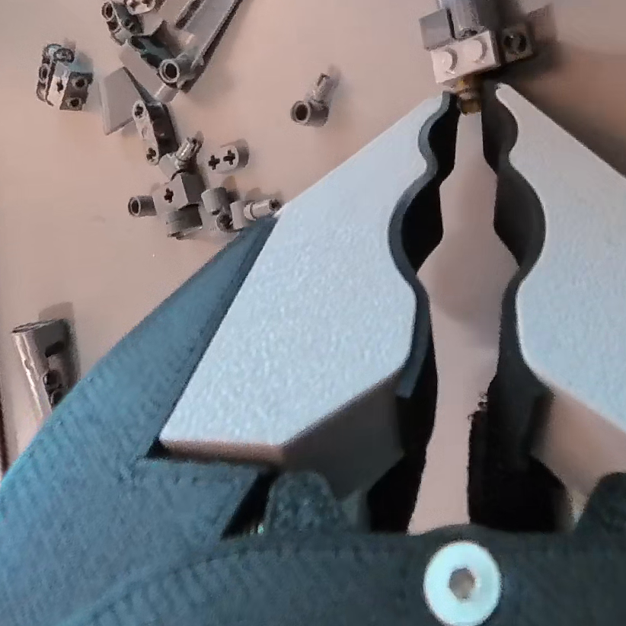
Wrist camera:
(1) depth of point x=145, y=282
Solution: 243 mm
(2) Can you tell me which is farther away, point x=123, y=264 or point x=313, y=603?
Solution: Point x=123, y=264
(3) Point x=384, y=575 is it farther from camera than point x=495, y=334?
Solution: Nope
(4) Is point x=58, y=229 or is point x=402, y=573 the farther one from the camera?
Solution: Point x=58, y=229
